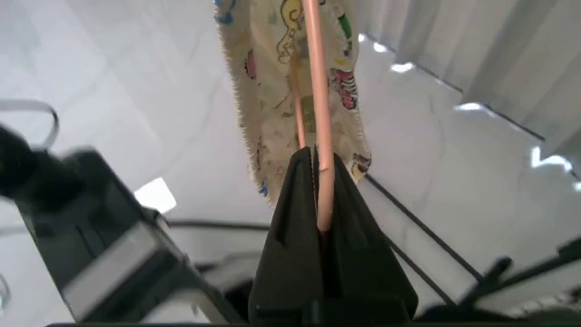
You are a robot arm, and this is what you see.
Tell me how far into the scene pixel (117, 114) sits, measured from the camera. Measure in meters. A rough figure will do. approx. 1.5 m
In this image, is pixel (520, 200) over 0.88 m away from the camera? yes
Which is closer to the camera if you compare pixel (461, 275) and pixel (421, 41)? pixel (461, 275)
Could you check which is nearer to the camera, pixel (200, 205) or pixel (392, 97)? pixel (200, 205)
